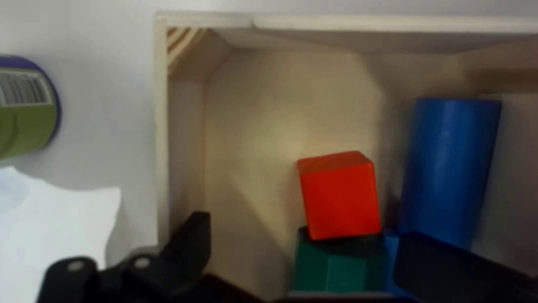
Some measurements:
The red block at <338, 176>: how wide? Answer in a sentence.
Width-wise, the red block at <338, 176> comes in at 0.031 m.

